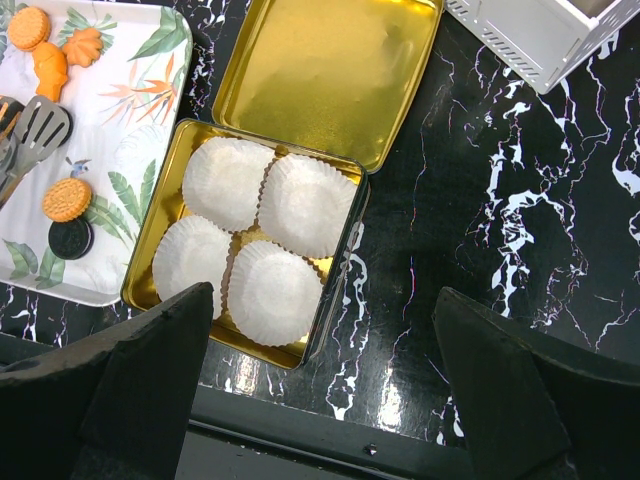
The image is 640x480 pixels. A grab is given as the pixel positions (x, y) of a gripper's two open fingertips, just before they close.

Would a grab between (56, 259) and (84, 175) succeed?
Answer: Yes

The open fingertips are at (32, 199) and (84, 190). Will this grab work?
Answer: No

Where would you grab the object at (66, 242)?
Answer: [[47, 220], [101, 219]]

